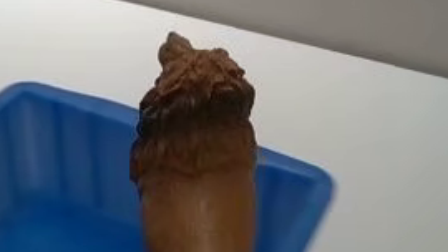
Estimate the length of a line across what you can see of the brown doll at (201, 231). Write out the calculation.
True span ≈ 2.8 cm
Opposite edges: (143, 231), (254, 231)
Span in pixels = 254 − 143 = 111 px
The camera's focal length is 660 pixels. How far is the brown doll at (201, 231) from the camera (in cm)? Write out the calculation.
Distance = focal length × true span / span in pixels = 660 × 2.8 / 111 = 16.6 cm
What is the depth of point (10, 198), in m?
0.365
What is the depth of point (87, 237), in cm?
35.5
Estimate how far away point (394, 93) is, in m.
0.495
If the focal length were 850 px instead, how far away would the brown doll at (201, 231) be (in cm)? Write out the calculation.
Distance = focal length × true span / span in pixels = 850 × 2.8 / 111 = 21.4 cm
